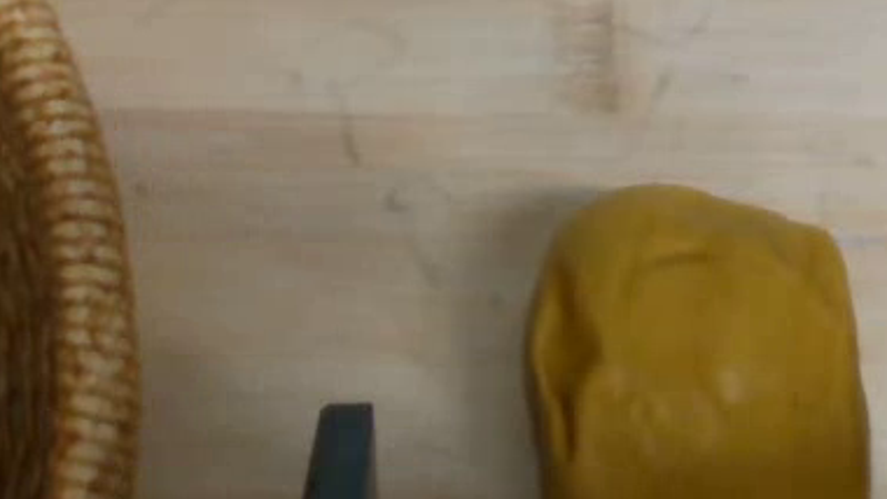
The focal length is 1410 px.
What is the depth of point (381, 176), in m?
0.27
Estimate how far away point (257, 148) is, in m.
0.27
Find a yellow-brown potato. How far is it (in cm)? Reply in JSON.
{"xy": [696, 397], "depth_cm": 21.4}
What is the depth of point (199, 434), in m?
0.26
